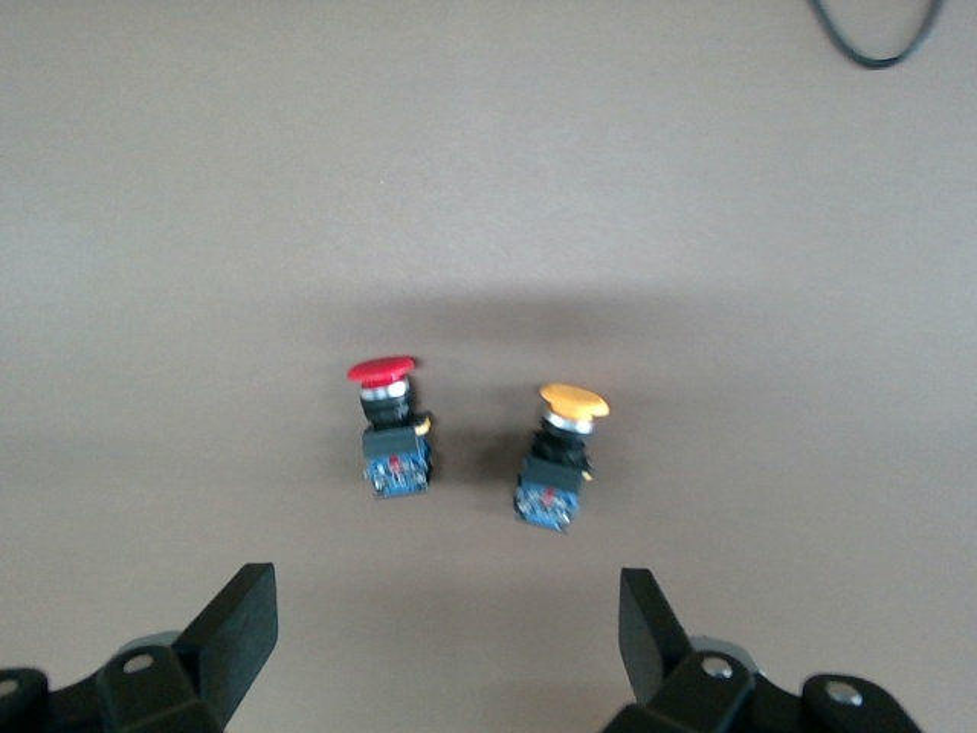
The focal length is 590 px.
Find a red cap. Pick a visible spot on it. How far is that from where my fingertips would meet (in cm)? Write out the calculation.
Where the fingertips would meet: at (453, 584), depth: about 16.4 cm
Red cap: at (377, 373), depth: about 33.2 cm
Ahead = object depth - fingertip depth = 33.2 - 16.4 = 16.8 cm
Right of the fingertips: about -5.3 cm
Down from the fingertips: about -5.7 cm
Distance = sqrt(ahead^2 + right^2 + down^2) = sqrt(16.8^2 + (-5.3)^2 + (-5.7)^2) = 18.5 cm
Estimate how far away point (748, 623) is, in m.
0.381
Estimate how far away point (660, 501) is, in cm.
37.0
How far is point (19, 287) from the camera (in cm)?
36.3
